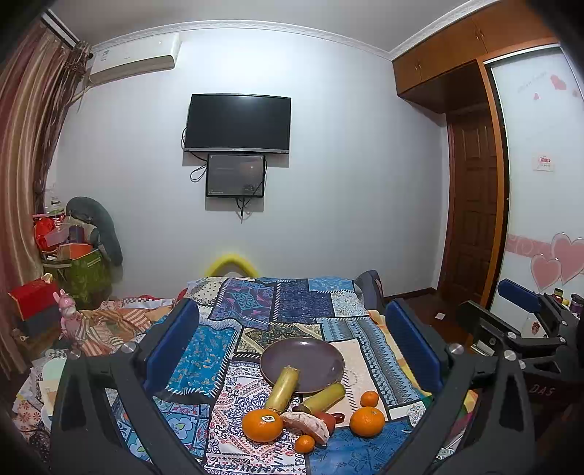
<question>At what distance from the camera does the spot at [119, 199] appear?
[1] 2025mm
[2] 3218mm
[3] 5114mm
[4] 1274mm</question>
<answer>[4] 1274mm</answer>
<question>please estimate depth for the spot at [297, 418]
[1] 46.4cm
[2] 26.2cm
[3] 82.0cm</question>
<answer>[2] 26.2cm</answer>
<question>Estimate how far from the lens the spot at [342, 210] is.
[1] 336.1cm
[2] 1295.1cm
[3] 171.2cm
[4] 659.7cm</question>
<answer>[3] 171.2cm</answer>
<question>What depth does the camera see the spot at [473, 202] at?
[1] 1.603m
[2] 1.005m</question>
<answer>[1] 1.603m</answer>
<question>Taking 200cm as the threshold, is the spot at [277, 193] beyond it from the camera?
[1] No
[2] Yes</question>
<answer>[1] No</answer>
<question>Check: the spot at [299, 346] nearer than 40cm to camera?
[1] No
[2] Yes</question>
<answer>[1] No</answer>
